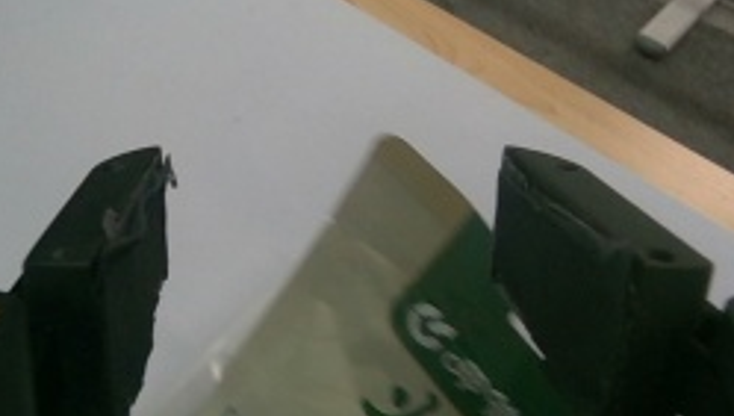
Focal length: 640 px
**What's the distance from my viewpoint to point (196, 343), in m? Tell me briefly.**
The camera is 0.307 meters from point (196, 343).

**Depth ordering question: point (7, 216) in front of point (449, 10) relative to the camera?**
yes

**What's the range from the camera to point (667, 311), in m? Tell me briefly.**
Estimated at 0.075 meters.

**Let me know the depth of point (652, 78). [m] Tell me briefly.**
1.435 meters or so.

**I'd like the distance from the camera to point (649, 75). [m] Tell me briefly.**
Around 1.437 meters.

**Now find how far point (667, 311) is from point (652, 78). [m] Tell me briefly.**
The distance is about 1.501 meters.

